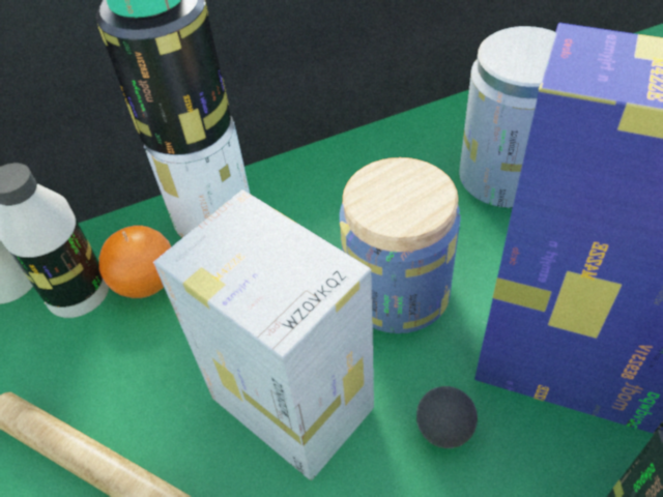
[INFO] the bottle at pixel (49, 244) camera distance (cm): 49
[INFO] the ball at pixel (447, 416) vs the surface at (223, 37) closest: ball at pixel (447, 416)
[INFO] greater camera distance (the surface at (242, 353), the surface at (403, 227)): surface at (403, 227)
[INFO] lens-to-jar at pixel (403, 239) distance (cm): 44
